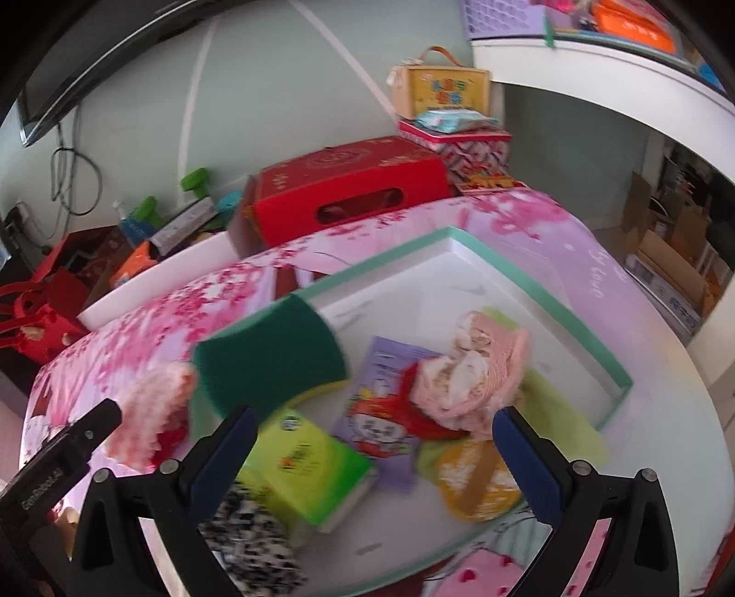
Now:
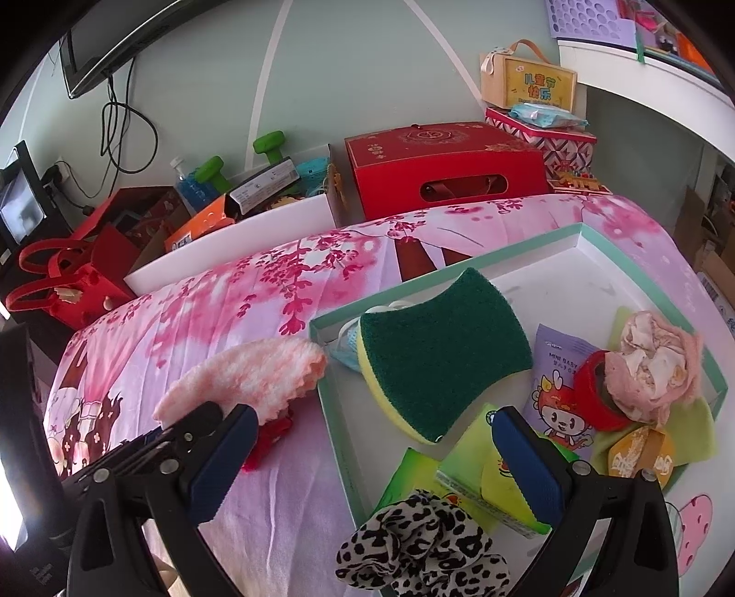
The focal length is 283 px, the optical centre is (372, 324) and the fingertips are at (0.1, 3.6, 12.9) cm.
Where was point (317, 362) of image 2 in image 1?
[189, 374]
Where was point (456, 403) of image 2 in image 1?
[261, 410]
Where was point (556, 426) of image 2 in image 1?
[368, 433]
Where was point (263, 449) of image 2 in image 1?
[166, 452]
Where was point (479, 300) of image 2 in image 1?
[293, 322]
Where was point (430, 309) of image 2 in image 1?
[248, 334]
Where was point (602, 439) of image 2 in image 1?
[433, 447]
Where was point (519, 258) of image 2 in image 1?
[376, 272]
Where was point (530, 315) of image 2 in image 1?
[373, 327]
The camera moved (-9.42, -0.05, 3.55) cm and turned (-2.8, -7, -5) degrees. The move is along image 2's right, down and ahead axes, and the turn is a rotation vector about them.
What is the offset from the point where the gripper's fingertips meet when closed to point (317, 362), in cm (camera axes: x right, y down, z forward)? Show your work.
In image 1: (189, 374)
Lens distortion: too large to triangulate
Depth by eye ≈ 16.8 cm
Right of the camera = (x - centre x) × depth / focal length = (317 - 372) × 16.8 / 283 = -3.3 cm
Down from the camera = (y - centre y) × depth / focal length = (362 - 324) × 16.8 / 283 = 2.3 cm
From the fingertips = (right, down, depth) - fingertips = (-3.3, 2.3, 16.8) - (0.1, 3.6, 12.9) = (-3.4, -1.3, 3.9) cm
Between the fingers? no
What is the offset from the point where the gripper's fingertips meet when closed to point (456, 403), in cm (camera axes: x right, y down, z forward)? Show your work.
In image 1: (261, 410)
Lens distortion: too large to triangulate
Depth by eye ≈ 13.2 cm
Right of the camera ≈ 4.2 cm
Down from the camera ≈ 3.9 cm
From the fingertips = (right, down, depth) - fingertips = (4.2, 3.9, 13.2) - (0.1, 3.6, 12.9) = (4.1, 0.3, 0.3) cm
Between the fingers? maybe
